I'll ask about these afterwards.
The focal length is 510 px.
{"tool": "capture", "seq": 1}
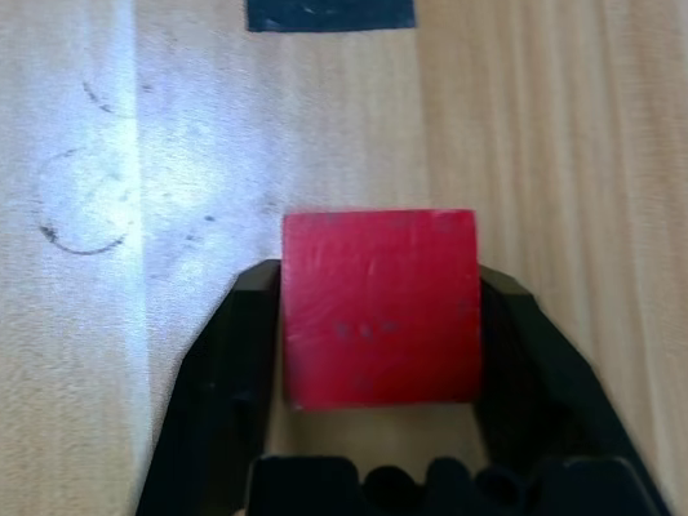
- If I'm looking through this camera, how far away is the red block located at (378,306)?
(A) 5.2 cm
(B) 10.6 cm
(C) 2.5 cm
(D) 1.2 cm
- (B)
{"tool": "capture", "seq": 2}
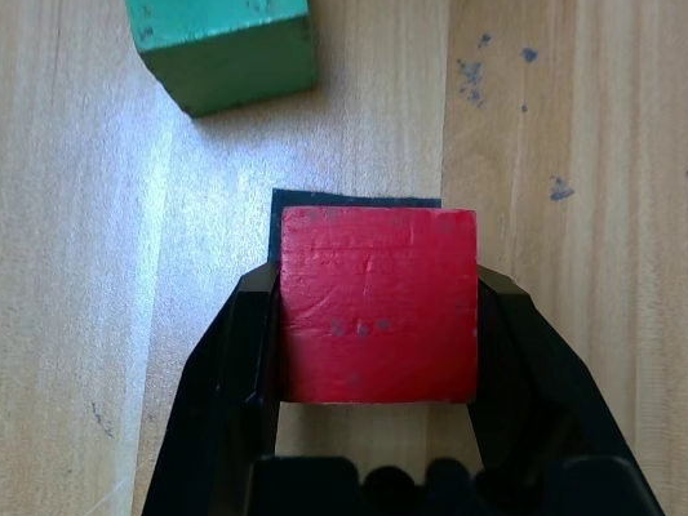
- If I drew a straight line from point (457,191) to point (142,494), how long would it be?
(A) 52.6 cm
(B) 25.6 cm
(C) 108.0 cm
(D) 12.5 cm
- (D)
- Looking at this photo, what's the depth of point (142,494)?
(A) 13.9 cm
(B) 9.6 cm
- (A)
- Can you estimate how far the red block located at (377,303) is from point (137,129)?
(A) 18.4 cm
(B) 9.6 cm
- (B)
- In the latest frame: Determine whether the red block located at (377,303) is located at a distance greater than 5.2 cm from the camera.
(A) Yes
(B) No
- (A)
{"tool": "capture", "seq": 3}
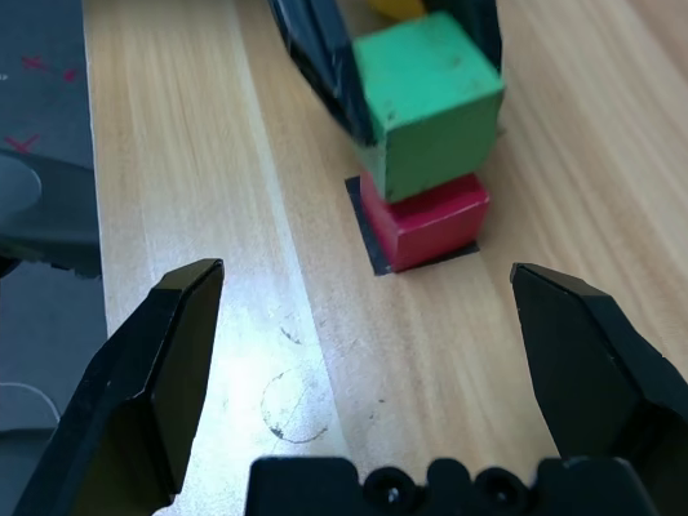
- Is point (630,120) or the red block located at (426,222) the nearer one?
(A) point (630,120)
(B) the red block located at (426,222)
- (B)
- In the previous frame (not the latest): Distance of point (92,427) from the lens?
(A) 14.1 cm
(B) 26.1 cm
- (A)
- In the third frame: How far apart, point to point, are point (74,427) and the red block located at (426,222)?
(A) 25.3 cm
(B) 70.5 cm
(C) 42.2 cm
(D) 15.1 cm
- (D)
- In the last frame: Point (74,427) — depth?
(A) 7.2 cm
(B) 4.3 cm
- (A)
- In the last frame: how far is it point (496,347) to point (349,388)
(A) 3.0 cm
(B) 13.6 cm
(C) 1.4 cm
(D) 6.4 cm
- (D)
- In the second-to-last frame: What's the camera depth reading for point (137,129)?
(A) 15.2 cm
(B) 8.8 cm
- (A)
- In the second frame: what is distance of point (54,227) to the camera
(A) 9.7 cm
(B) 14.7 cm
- (B)
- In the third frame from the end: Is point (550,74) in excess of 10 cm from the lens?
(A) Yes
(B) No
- (A)
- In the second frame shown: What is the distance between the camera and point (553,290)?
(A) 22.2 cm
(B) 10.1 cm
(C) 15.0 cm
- (C)
